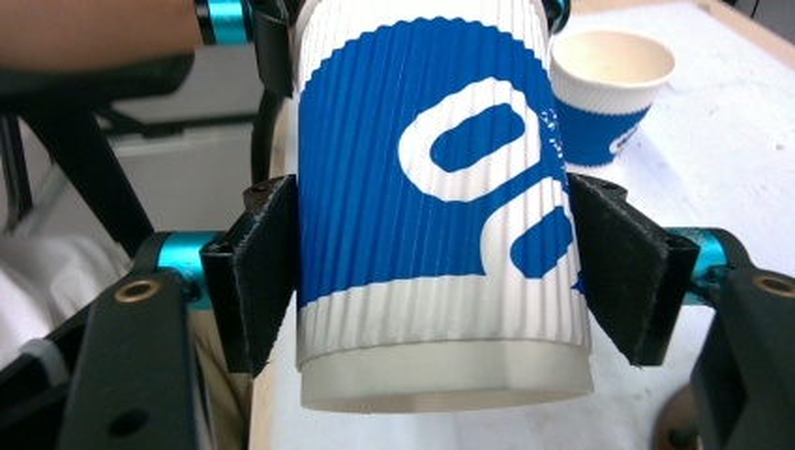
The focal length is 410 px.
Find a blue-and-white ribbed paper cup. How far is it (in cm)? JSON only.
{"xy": [443, 314], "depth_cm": 7.2}
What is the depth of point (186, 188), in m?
1.309
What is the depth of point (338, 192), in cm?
8.4
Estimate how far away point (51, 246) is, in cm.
33.3
